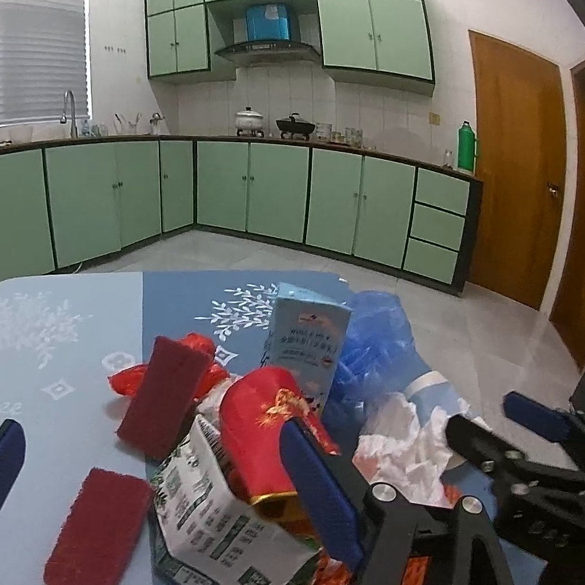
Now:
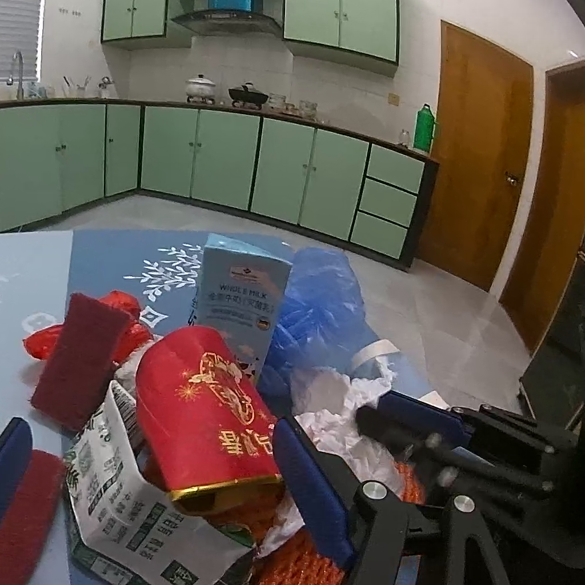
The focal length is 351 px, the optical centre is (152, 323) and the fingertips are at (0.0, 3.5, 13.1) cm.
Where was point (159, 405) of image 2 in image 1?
[243, 434]
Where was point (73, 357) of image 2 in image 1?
[158, 394]
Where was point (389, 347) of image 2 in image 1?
[438, 377]
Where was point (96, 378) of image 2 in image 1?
[179, 412]
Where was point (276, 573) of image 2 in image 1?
[333, 578]
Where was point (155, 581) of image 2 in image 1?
out of view
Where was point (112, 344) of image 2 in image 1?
[194, 383]
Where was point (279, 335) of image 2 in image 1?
[340, 372]
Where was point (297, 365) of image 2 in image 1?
[355, 398]
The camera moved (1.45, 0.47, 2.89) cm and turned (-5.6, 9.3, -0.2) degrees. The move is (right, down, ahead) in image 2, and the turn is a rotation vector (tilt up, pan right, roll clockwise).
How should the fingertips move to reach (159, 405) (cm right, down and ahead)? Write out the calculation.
Same point in image 1: (243, 434)
Lens distortion: too large to triangulate
Estimated depth ~ 13.1 cm
Right of the camera = (x - centre x) * depth / focal length = (159 - 152) * 13.1 / 351 = 0.3 cm
Down from the camera = (y - centre y) * depth / focal length = (405 - 323) * 13.1 / 351 = 3.1 cm
From the fingertips = (right, down, depth) - fingertips = (0.3, 3.1, 13.1) - (0.0, 3.5, 13.1) = (0.3, -0.4, 0.0) cm
Is that point where the fingertips would close? yes
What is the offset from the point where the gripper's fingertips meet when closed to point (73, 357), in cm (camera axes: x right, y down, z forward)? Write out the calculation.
Same point in image 1: (158, 394)
Lens distortion: small
With the camera's turn undone = (158, 394) rotated by (5.6, -9.3, 0.2) degrees = (101, 359)
Disparity in x = 101 - 73 = 28 px
Pixels from centre = 101 - 152 = -51 px
Depth = (focal length * move right - pixels from centre * move ahead) / disparity = (351 * 1.45 - (-51) * 2.89) / 28 = (508.95 - (-147.39)) / 28 = 656.34 / 28 = 23.4 cm
Right of the camera = (x - centre x) * depth / focal length = (73 - 152) * 23.4 / 351 = -5.3 cm
Down from the camera = (y - centre y) * depth / focal length = (357 - 323) * 23.4 / 351 = 2.3 cm
From the fingertips = (right, down, depth) - fingertips = (-5.3, 2.3, 23.4) - (0.0, 3.5, 13.1) = (-5.3, -1.2, 10.3) cm
Is that point where the fingertips would close? no
